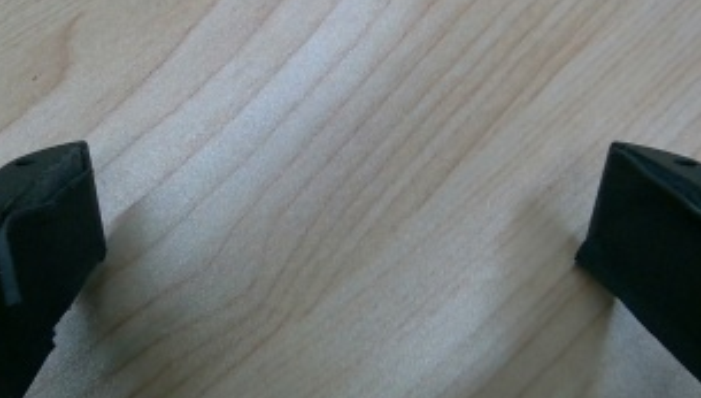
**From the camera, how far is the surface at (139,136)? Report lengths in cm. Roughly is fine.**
10 cm.

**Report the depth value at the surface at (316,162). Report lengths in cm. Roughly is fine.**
10 cm.

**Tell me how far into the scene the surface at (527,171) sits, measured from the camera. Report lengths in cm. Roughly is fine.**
10 cm.

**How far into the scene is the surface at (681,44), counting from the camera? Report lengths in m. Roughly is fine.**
0.12 m.

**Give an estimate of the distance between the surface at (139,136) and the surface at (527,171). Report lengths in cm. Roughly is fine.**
8 cm.

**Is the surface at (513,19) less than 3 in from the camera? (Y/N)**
N.

